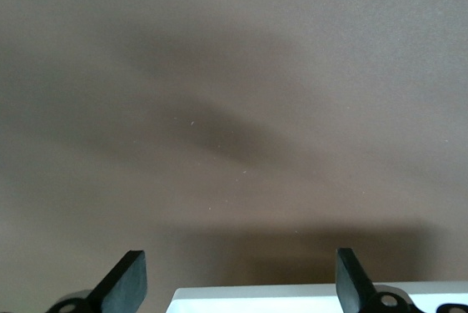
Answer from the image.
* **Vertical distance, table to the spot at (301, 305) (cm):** 8.8
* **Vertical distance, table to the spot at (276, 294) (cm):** 8.5
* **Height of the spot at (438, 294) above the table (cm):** 8.9
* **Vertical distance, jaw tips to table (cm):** 13.0
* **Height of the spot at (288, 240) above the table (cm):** 0.0
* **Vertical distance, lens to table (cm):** 26.3
